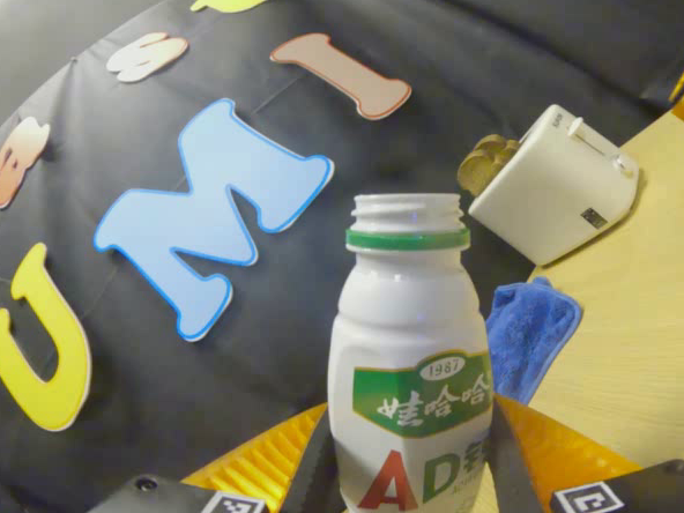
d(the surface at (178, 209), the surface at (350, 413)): 55.1 cm.
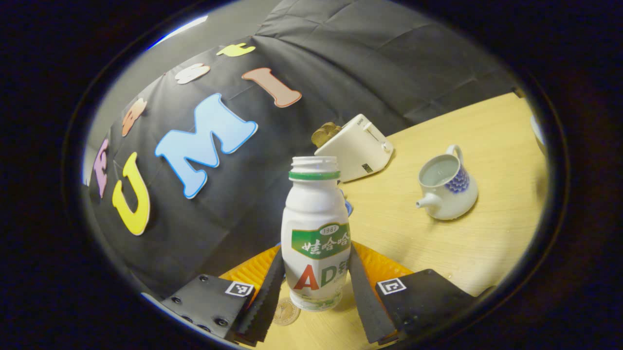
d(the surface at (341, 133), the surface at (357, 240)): 30.1 cm.
